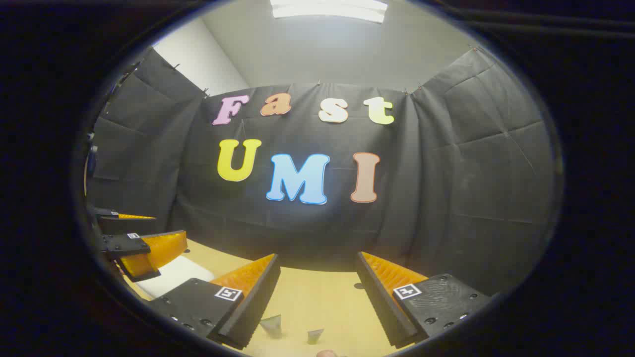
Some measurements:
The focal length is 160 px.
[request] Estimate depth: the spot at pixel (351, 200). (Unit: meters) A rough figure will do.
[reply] Maybe 0.82 meters.
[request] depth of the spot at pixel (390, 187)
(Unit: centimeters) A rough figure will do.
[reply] 81 centimeters.
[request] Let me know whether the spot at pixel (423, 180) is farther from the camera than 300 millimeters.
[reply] yes
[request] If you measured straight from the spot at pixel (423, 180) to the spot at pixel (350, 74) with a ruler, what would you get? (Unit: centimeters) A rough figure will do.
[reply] About 201 centimeters.
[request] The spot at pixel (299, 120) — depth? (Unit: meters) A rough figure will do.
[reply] Around 0.93 meters.
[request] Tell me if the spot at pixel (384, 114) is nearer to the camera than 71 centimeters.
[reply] no
